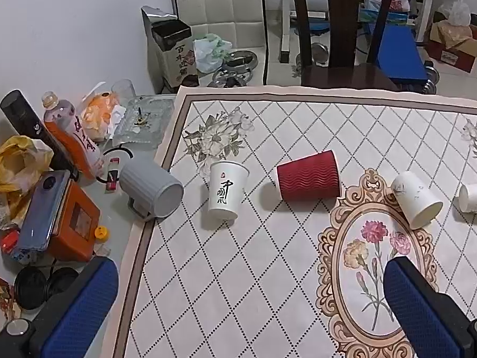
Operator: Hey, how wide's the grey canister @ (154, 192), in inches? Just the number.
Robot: 4.8
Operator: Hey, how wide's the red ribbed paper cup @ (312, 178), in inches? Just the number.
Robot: 4.0
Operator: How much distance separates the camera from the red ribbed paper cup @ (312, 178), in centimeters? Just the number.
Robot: 52.7
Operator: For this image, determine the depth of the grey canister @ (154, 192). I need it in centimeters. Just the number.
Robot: 53.0
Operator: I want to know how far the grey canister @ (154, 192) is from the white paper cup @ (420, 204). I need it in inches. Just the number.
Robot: 17.6
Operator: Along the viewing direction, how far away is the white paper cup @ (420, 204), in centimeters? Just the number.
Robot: 47.8
